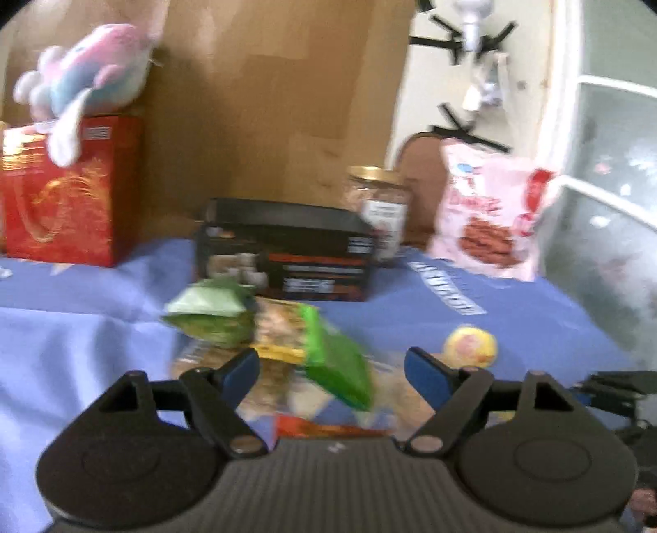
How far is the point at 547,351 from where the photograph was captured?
317 millimetres

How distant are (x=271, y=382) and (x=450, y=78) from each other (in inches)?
23.06

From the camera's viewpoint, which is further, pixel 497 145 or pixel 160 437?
pixel 497 145

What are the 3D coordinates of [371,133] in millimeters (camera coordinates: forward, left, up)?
(474, -60, 253)

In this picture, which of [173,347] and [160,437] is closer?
[160,437]

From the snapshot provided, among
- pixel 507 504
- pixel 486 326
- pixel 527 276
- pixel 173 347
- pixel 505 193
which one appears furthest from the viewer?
pixel 527 276

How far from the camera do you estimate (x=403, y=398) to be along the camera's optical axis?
0.229m

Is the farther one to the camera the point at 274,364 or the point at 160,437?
the point at 274,364

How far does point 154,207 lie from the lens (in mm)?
416

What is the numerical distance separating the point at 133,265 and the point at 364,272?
29.0 centimetres

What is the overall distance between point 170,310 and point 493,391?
0.234m

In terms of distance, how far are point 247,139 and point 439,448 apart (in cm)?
47.3

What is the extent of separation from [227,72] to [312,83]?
0.132 m

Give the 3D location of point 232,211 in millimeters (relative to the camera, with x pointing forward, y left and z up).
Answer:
(381, 137, 92)

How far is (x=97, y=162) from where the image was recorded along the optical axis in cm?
25.7

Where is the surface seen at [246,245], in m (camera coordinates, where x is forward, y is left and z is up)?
(0.297, 0.090, 0.036)

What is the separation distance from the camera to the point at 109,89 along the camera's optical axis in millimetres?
226

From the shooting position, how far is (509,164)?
1.485 ft

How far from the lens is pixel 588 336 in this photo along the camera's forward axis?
0.369 m

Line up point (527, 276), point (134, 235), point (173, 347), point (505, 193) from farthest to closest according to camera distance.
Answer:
1. point (527, 276)
2. point (505, 193)
3. point (134, 235)
4. point (173, 347)

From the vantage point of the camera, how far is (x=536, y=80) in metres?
0.503

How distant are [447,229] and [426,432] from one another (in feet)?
1.746

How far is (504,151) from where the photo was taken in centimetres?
56.6
